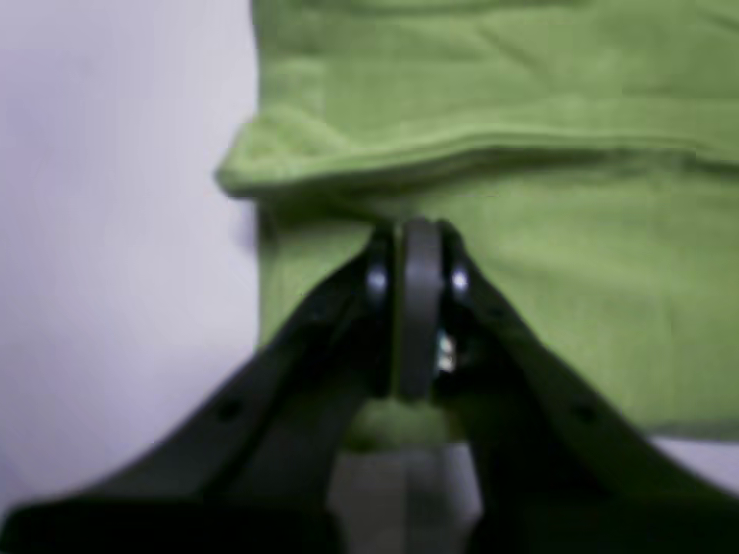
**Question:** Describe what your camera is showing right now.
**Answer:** A blurry close view shows a dark gripper over a folded green cloth on a pale surface.

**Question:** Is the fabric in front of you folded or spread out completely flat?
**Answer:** It is folded, with part of it doubled over in a raised fold.

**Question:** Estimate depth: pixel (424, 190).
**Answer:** The camera is 127 millimeters from pixel (424, 190).

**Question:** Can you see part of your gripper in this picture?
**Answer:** Yes, at the bottom.

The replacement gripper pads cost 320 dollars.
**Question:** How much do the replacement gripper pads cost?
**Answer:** 320 dollars

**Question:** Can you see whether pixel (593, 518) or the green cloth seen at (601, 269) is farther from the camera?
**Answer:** That would be the green cloth seen at (601, 269).

